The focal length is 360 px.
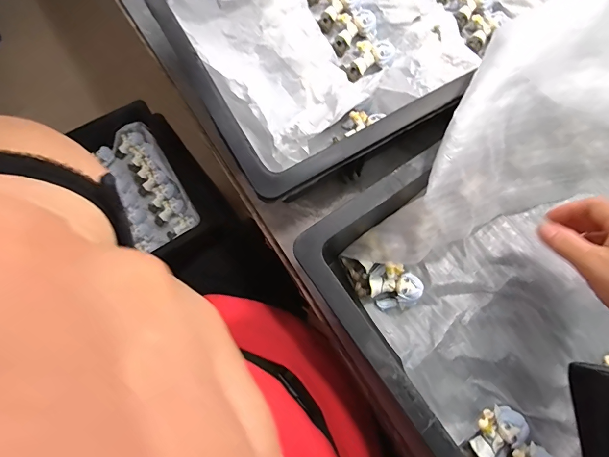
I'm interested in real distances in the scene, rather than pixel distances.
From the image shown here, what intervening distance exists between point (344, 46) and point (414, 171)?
0.195m

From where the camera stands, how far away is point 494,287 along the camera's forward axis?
340 millimetres

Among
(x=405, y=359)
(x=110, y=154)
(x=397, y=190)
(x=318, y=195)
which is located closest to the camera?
(x=397, y=190)

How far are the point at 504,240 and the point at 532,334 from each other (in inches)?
3.75

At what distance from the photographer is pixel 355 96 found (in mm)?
320

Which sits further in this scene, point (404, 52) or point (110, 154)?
point (110, 154)

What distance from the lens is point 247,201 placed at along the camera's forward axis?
0.390 metres

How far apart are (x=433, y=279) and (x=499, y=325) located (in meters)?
0.078

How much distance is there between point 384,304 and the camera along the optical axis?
0.339 meters

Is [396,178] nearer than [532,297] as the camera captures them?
Yes

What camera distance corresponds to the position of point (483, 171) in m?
0.296

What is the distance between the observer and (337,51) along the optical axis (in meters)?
0.395

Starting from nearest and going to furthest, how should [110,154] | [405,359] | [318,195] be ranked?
[405,359] → [318,195] → [110,154]

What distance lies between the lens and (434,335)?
32.5 centimetres

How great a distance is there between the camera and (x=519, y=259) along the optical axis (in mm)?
341

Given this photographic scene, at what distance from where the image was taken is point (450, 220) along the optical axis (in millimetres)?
301

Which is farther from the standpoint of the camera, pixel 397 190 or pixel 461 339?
pixel 461 339

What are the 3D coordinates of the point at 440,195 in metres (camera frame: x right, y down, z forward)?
(0.108, -0.026, 0.277)

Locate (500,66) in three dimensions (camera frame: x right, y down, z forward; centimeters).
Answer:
(15.1, -12.4, 26.2)

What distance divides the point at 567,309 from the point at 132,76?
218.9cm

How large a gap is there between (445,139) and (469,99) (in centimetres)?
3.5

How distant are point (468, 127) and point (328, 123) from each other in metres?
0.118

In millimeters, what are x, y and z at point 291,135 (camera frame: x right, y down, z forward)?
(-10, -83, 325)
